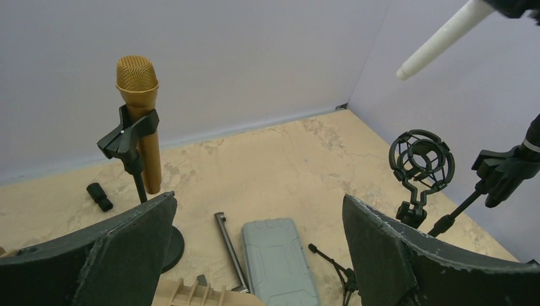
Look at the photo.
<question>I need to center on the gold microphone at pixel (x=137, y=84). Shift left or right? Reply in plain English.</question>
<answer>The gold microphone at pixel (x=137, y=84) lies to the gripper's left.</answer>
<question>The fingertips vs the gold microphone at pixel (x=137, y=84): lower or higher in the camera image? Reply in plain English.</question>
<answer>The fingertips are lower in the camera image.</answer>
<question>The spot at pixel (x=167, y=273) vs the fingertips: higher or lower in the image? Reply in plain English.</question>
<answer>In the image, the spot at pixel (x=167, y=273) appears lower than the fingertips.</answer>
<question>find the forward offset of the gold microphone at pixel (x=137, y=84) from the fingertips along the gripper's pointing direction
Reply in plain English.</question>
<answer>Along where the gripper points, the separation between its tips and the gold microphone at pixel (x=137, y=84) is 201mm.</answer>
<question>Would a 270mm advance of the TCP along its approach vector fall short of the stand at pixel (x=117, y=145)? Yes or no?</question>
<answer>No</answer>
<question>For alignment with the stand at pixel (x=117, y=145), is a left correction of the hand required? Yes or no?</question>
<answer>Yes</answer>
